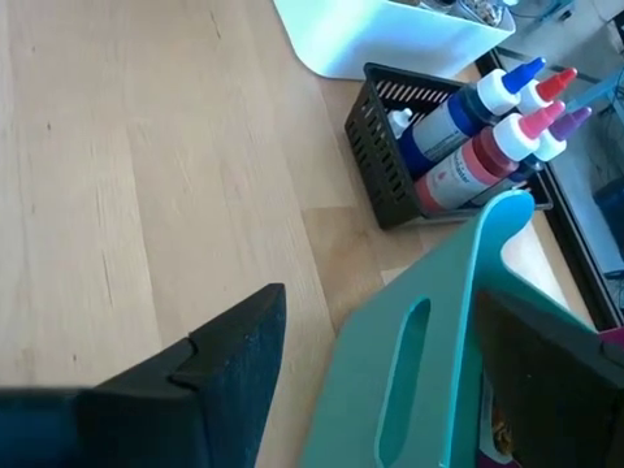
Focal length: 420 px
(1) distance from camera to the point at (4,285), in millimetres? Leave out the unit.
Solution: 180
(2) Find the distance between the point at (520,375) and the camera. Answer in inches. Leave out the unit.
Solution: 3.2
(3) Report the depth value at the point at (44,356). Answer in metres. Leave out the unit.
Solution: 0.177
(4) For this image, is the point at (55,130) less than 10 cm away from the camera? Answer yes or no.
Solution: No
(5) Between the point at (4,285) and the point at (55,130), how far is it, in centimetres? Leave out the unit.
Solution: 7.9
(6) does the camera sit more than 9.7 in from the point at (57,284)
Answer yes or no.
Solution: No
